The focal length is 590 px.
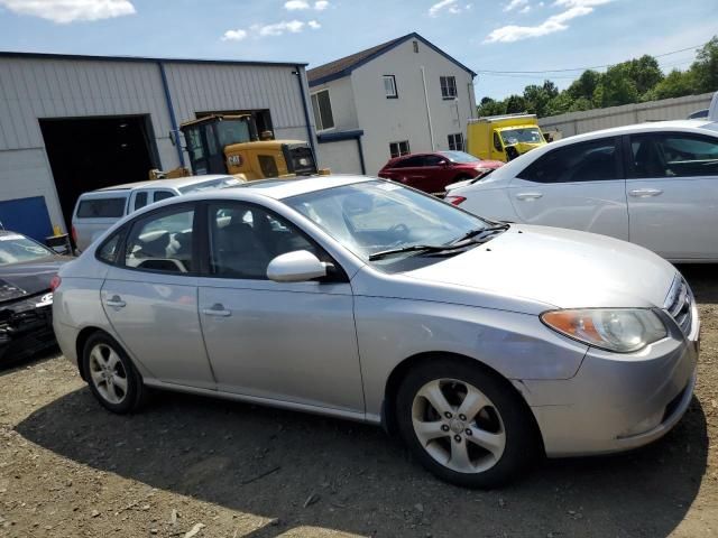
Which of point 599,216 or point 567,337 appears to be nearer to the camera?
point 567,337

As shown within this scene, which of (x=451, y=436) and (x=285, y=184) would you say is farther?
(x=285, y=184)

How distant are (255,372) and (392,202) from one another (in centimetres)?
139

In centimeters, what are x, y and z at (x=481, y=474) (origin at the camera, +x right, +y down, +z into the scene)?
(57, 96, 273)

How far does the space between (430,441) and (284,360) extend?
902mm

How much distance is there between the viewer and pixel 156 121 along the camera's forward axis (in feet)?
63.6

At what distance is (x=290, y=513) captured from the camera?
2.87 metres

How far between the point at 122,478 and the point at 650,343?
2.96m

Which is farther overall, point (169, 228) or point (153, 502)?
point (169, 228)

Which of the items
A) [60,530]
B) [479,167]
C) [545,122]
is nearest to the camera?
[60,530]

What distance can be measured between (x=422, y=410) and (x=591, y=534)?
2.89 feet

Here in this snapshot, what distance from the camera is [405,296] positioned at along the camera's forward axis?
279 centimetres

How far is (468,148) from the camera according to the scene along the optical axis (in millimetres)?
21812

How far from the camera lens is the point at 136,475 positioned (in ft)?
11.4

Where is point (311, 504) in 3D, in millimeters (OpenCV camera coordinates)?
(-237, 1175, 2912)

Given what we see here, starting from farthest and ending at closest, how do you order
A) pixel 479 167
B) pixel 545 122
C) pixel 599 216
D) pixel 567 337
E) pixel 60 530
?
pixel 545 122 > pixel 479 167 > pixel 599 216 > pixel 60 530 > pixel 567 337

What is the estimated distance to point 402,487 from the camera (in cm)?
292

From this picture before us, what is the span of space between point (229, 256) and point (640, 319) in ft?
7.37

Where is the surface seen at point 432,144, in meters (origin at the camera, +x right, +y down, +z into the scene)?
(3.89, -6.62, 30.97)

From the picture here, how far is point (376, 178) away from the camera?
4234 mm

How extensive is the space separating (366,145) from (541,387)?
26.2 m

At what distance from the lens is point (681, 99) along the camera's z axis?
28.9m

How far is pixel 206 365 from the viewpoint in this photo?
359cm
